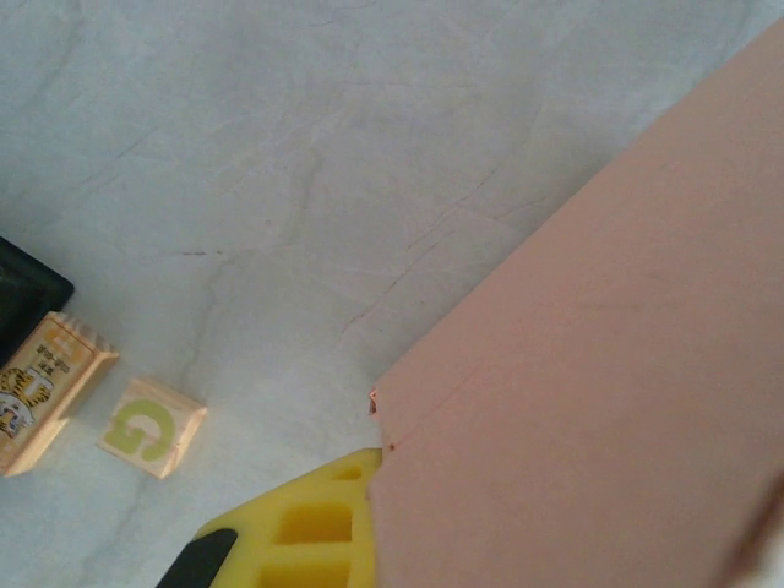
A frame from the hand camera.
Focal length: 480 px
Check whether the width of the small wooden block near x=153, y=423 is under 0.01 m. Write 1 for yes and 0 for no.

0

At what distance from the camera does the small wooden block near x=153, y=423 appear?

The depth is 0.187 m.

